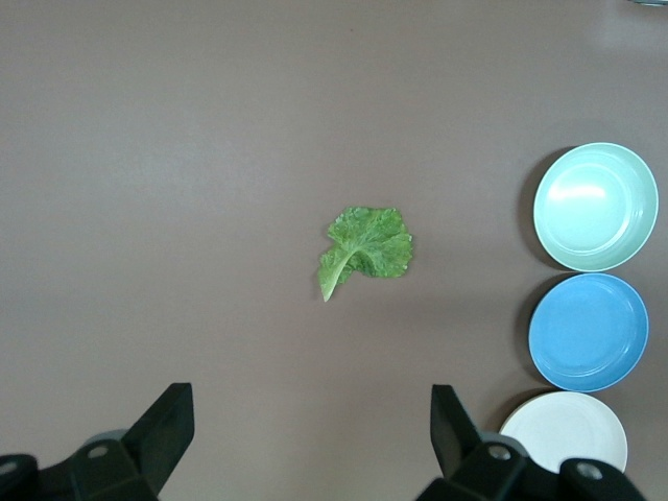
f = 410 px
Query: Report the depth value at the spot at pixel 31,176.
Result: 0.599 m
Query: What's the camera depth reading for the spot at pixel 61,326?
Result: 0.630 m
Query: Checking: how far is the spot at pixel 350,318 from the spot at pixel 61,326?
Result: 0.456 m
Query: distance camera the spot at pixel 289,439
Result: 0.673 m
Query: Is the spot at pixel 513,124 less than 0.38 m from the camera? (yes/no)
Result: No
